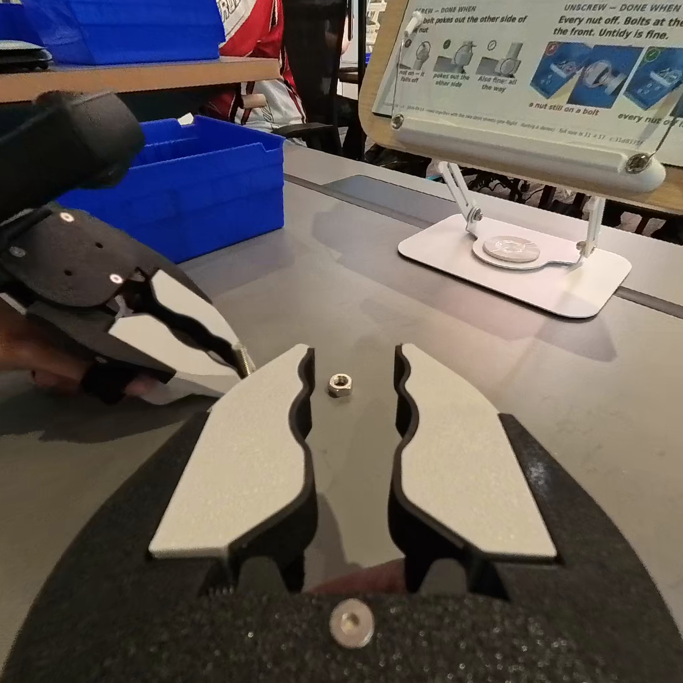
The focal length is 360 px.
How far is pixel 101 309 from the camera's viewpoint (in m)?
0.21

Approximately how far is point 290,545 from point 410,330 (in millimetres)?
265

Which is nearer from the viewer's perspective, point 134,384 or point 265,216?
point 134,384

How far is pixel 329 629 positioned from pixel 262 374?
72mm

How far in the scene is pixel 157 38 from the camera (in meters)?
0.76

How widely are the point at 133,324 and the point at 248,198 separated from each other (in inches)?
10.88

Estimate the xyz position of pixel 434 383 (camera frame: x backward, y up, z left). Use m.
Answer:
(-0.102, -0.013, -0.027)

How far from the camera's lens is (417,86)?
0.34m

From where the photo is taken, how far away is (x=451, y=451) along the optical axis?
0.08 metres

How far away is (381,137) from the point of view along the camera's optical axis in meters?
0.37

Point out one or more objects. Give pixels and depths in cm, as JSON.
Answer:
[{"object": "bolt", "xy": [245, 360], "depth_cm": 26.3}, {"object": "table", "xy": [576, 434], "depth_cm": 22.5}, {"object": "blue bin", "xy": [187, 184], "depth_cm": 38.8}, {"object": "person", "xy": [261, 31], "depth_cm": 119.3}, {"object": "white stand", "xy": [516, 263], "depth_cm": 39.4}, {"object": "board", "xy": [576, 54], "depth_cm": 26.6}]

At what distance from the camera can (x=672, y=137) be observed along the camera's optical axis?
0.23 m

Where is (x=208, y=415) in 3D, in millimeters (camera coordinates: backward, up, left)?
(-92, -20, 34)

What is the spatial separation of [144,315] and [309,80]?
1.62 metres

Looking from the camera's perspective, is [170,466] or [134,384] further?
[134,384]

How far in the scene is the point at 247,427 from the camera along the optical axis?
0.09m

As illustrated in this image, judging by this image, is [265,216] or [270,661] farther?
[265,216]

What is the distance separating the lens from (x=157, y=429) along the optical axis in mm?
240
